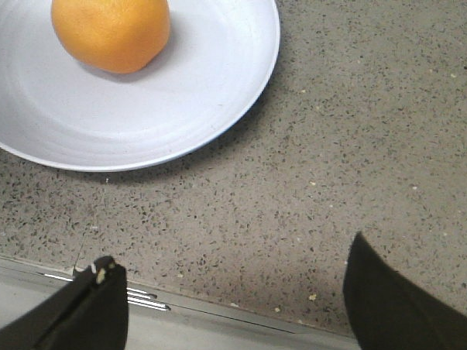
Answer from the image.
the orange left-right relation to gripper = Left
the plate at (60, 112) distance (gripper tips) = 20.3 cm
the orange offset above or below gripper aim (wrist camera) = 6.9 cm up
